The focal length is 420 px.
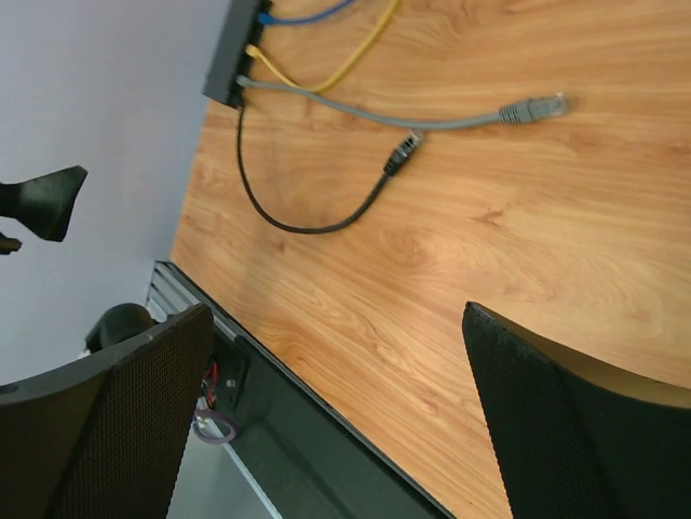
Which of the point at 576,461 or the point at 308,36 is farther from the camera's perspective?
the point at 308,36

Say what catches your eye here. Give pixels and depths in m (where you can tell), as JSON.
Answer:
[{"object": "blue plug", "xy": [267, 17], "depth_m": 0.572}, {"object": "black cable", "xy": [244, 180]}]

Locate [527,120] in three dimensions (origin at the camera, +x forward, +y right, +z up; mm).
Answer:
(281, 126, 93)

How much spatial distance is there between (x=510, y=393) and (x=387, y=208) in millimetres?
275

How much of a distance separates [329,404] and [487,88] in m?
0.302

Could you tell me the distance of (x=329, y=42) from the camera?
18.61 inches

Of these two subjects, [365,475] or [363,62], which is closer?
[365,475]

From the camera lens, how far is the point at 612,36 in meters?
0.252

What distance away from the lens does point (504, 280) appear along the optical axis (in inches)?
11.09

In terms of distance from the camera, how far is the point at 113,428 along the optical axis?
86 millimetres

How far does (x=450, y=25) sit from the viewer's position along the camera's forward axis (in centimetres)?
34.7

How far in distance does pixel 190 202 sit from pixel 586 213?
63.3 cm

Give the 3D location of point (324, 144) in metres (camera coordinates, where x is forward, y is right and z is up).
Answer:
(0.454, -0.018, 0.123)

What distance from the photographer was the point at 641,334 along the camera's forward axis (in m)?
0.220

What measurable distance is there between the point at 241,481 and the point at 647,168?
0.488 metres

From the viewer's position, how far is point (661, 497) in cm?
6.2

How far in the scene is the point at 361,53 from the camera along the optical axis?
42.9 centimetres

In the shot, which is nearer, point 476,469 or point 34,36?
point 476,469
